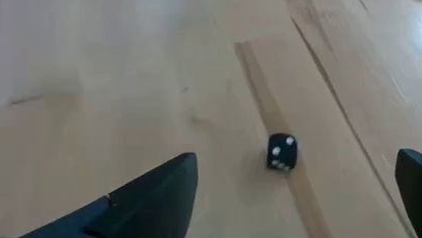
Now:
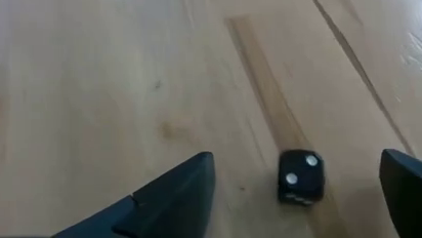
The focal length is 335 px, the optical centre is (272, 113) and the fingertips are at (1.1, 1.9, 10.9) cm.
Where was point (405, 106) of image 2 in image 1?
[359, 109]
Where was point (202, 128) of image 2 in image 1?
[217, 119]
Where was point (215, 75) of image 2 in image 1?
[226, 83]
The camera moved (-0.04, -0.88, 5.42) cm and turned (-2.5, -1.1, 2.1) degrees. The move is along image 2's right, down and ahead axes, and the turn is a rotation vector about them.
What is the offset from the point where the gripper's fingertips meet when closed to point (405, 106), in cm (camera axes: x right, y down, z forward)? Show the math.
Same point in image 1: (359, 109)
Lens distortion: small
Without the rotation = (359, 109) rotated by (2.5, 1.1, -2.1) degrees = (366, 91)
Parallax in x = 366 - 405 = -39 px
Pixels from centre = 366 - 272 = 94 px
Depth = (focal length * move right - pixels from centre * move ahead) / parallax = (335 * (-0.04) - 94 * 5.42) / (-39) = (-13.4 - 509.48) / (-39) = -522.88 / (-39) = 13.4 cm
Right of the camera = (x - centre x) * depth / focal length = (405 - 272) * 13.4 / 335 = 5.3 cm
Down from the camera = (y - centre y) * depth / focal length = (106 - 113) * 13.4 / 335 = -0.3 cm
Offset = (right, down, depth) - fingertips = (5.3, -0.3, 13.4) - (1.1, 1.9, 10.9) = (4.2, -2.2, 2.5) cm
Would the fingertips close on that exact spot? no
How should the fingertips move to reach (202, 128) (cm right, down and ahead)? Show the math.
Same point in image 1: (217, 119)
Lens distortion: small
Without the rotation = (217, 119) rotated by (2.5, 1.1, -2.1) degrees = (224, 106)
Parallax in x = 224 - 202 = 22 px
Pixels from centre = 224 - 272 = -48 px
Depth = (focal length * move right - pixels from centre * move ahead) / parallax = (335 * (-0.04) - (-48) * 5.42) / 22 = (-13.4 - (-260.16)) / 22 = 246.76 / 22 = 11.2 cm
Right of the camera = (x - centre x) * depth / focal length = (202 - 272) * 11.2 / 335 = -2.3 cm
Down from the camera = (y - centre y) * depth / focal length = (128 - 113) * 11.2 / 335 = 0.5 cm
Offset = (right, down, depth) - fingertips = (-2.3, 0.5, 11.2) - (1.1, 1.9, 10.9) = (-3.4, -1.4, 0.3) cm
Would the fingertips close on that exact spot? maybe
